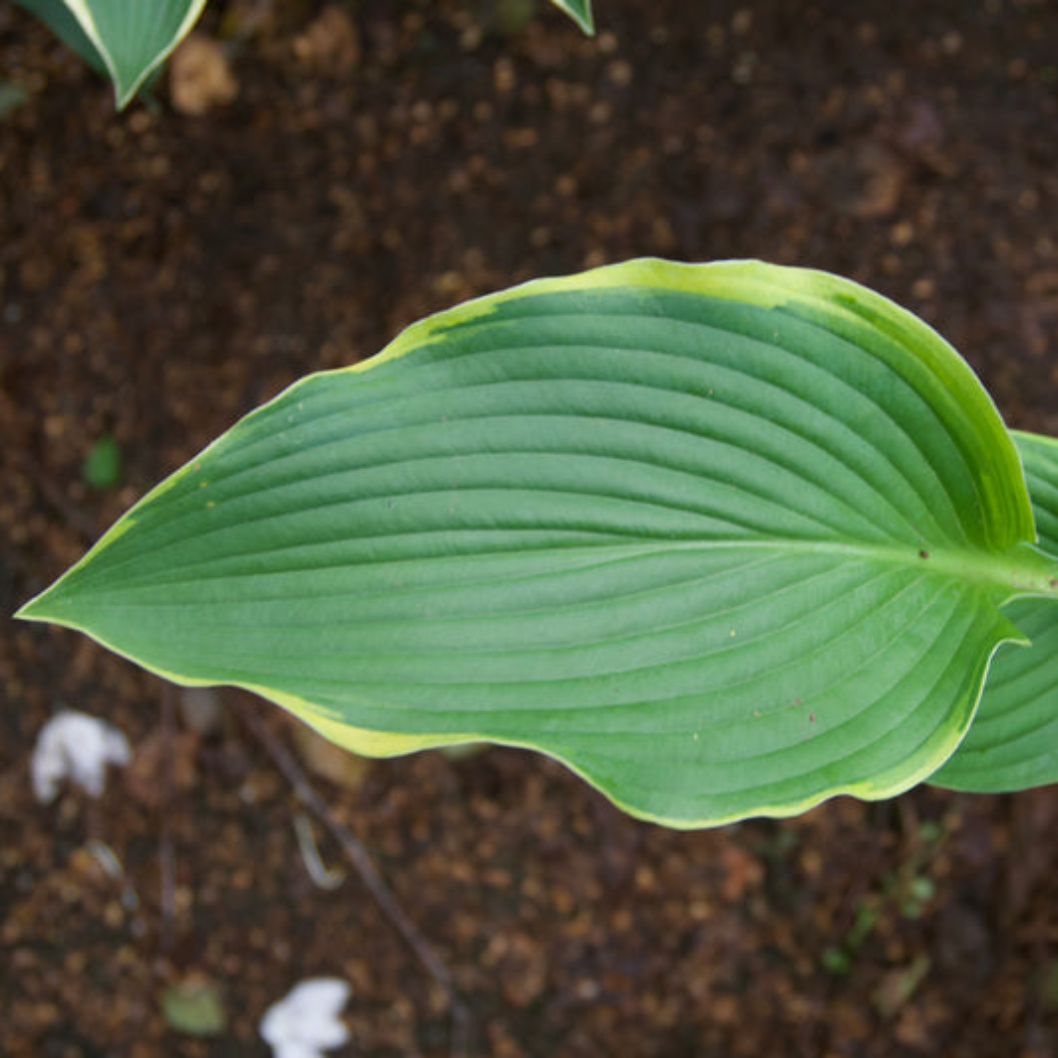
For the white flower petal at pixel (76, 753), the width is 2.8 centimeters.
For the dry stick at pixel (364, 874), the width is 0.4 centimeters.
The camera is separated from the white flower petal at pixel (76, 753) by 49.2 centimeters.
